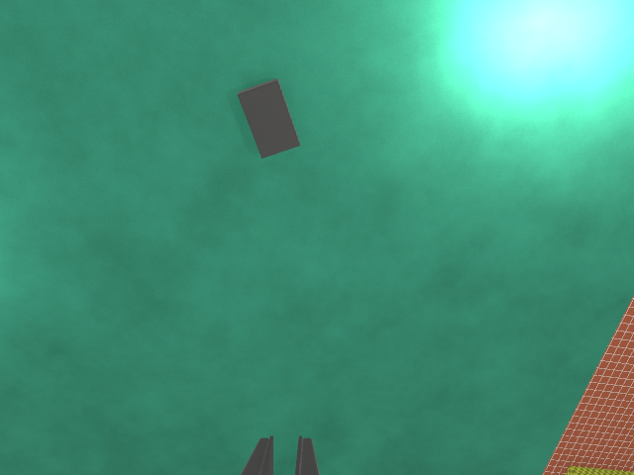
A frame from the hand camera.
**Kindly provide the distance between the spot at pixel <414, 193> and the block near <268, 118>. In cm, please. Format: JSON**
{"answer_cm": 11.4}

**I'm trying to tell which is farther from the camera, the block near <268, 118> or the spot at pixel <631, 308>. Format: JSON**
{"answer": "spot at pixel <631, 308>"}

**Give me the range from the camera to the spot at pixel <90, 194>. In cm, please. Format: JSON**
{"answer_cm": 33.1}

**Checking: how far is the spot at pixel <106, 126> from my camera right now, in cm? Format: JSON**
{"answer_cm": 31.4}

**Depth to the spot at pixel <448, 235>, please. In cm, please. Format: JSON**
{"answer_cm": 36.1}

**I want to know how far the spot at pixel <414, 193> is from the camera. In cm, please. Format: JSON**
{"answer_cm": 34.6}

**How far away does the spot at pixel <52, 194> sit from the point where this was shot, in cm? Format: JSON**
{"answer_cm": 32.9}

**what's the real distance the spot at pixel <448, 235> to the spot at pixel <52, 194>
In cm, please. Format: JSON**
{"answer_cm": 27.3}

